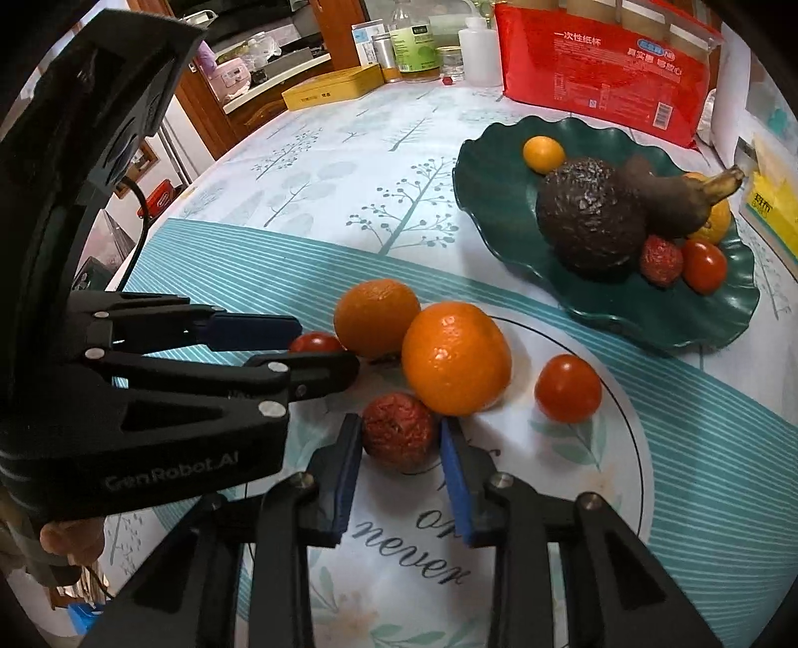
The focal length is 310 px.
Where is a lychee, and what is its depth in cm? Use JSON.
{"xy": [399, 431], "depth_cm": 10.8}
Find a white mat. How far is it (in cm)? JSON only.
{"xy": [540, 457], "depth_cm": 11.4}
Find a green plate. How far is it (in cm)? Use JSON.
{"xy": [504, 150], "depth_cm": 19.7}
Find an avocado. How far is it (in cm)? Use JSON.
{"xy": [591, 220], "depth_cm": 10.7}
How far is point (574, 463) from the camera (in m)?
0.11
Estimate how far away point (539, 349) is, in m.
0.14
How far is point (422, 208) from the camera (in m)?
0.20
